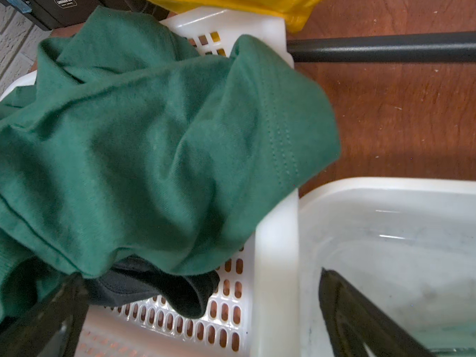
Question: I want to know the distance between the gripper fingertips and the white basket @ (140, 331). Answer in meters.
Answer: 0.151 meters.

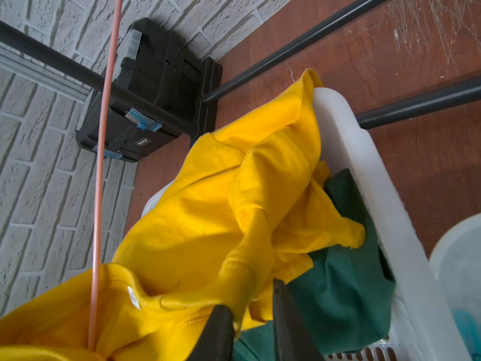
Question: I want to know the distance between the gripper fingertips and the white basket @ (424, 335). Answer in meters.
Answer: 0.085 meters.

